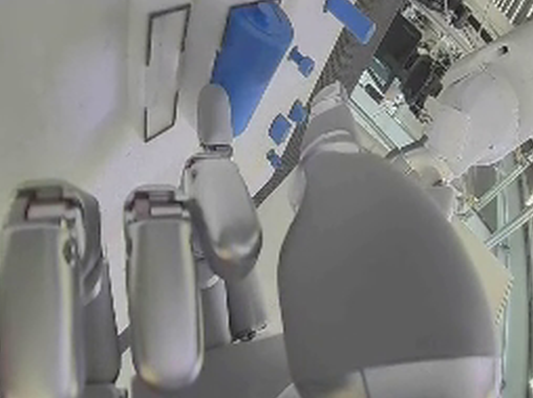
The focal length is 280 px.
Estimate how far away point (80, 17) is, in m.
0.074
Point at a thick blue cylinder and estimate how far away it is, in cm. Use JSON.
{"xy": [254, 40], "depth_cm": 11.2}
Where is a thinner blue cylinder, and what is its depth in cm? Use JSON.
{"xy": [338, 5], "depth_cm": 20.5}
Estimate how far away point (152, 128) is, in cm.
12.2
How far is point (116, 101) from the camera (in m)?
0.109
